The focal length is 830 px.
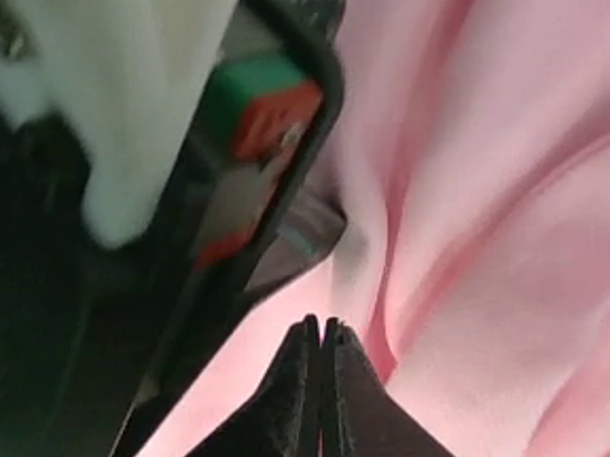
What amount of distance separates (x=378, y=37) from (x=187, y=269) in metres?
0.112

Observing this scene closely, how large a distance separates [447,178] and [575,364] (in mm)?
54

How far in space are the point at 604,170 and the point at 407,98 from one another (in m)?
0.045

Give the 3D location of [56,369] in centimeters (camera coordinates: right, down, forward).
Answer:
(-2.2, 1.2, 7.4)

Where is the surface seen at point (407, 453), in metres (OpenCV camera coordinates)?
(0.011, 0.024, 0.088)

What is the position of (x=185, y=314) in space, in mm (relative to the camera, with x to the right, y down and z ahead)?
(-12, 8, 83)

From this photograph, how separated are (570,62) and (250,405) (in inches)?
4.04

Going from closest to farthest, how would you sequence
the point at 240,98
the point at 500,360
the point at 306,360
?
the point at 240,98
the point at 306,360
the point at 500,360

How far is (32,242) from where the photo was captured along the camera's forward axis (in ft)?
0.224

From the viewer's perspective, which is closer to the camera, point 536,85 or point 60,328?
point 60,328

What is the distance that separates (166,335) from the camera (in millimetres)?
82

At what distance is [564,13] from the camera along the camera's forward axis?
161 millimetres

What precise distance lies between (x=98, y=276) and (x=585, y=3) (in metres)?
0.129

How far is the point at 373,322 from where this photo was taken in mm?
192

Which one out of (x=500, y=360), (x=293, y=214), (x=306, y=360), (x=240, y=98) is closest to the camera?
(x=240, y=98)

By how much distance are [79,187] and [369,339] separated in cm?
13.5

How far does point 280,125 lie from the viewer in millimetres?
67

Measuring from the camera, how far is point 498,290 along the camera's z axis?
184 mm

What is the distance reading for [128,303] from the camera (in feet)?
0.230

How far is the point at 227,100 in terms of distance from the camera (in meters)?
0.062

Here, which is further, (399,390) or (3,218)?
(399,390)

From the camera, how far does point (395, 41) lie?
0.172 m

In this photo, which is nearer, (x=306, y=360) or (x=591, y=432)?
(x=306, y=360)
